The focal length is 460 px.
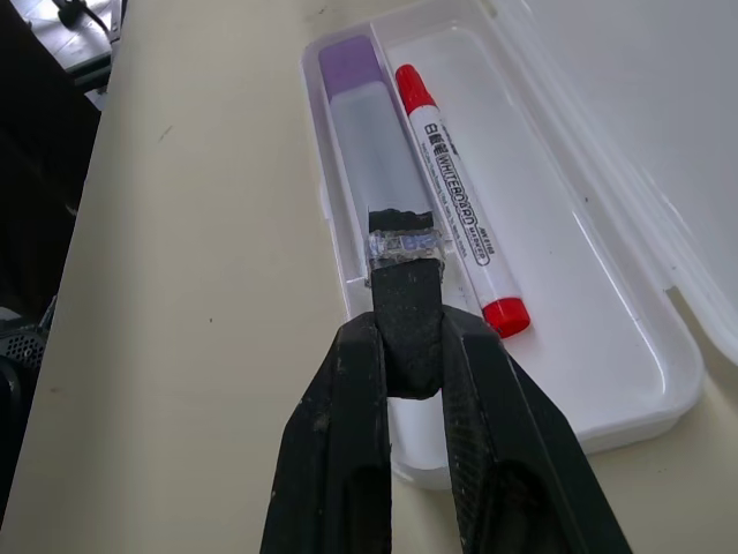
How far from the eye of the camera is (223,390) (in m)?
0.15

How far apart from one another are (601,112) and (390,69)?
9.1cm

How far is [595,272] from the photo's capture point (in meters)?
0.14

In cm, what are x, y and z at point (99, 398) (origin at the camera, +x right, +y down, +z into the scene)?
(-9.7, 4.4, 16.5)

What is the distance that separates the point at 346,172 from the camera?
0.587ft

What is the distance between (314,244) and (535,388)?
0.389ft

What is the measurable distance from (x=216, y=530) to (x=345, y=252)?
0.10m

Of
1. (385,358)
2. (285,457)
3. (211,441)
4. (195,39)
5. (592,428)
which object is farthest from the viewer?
(195,39)

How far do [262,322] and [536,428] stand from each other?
0.12 m

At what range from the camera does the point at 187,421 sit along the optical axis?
152 mm

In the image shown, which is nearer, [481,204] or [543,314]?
[543,314]

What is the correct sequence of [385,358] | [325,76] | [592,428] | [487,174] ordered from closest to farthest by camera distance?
[385,358]
[592,428]
[487,174]
[325,76]

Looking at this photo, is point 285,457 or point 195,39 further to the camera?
point 195,39

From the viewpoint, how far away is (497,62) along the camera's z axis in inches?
7.74

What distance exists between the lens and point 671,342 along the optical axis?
0.13m

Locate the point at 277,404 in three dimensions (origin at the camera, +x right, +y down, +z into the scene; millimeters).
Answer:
(-28, 41, 147)

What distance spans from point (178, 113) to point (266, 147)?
0.218 ft

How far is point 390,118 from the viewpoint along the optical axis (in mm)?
180

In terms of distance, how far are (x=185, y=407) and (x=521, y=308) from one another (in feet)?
0.38

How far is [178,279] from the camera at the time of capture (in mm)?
183

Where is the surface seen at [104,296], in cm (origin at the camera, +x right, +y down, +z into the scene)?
(-10.9, 0.7, 18.9)

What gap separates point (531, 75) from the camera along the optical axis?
7.35 inches

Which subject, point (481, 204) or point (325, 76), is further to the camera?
point (325, 76)
